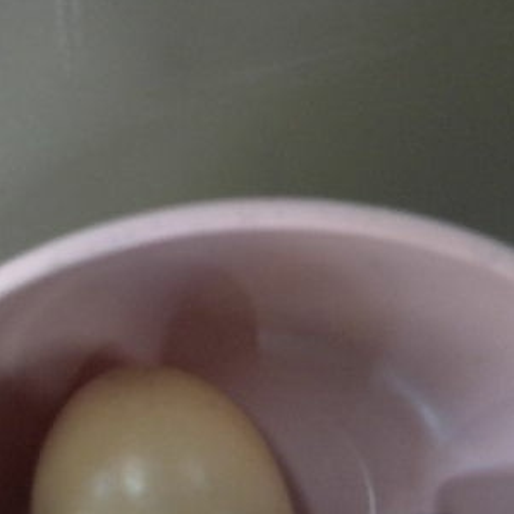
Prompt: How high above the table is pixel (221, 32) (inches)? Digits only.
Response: 0.0

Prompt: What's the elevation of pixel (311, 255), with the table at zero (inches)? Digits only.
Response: 0.7

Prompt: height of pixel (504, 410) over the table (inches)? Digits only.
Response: 0.6

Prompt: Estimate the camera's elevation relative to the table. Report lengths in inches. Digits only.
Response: 5.7

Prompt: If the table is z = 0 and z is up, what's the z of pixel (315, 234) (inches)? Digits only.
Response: 0.7

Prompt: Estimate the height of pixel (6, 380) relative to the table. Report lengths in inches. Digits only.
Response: 0.6

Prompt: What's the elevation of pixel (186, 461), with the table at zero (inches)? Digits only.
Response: 1.3

